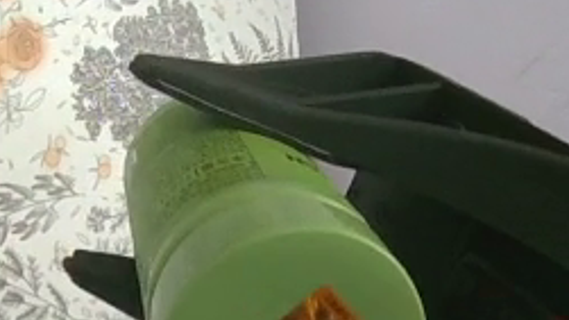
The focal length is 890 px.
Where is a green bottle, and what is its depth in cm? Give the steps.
Location: (284, 316)
Edges: (146, 305), (390, 254)
Size in pixels = √((390 - 146)² + (305 - 254)²) = 249 px
True size ≈ 4.4 cm
Depth = focal length × true size / size in pixels = 890 × 4.4 / 249 = 15.7 cm
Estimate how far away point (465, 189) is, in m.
0.20
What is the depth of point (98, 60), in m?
0.56
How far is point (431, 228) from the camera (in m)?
0.23
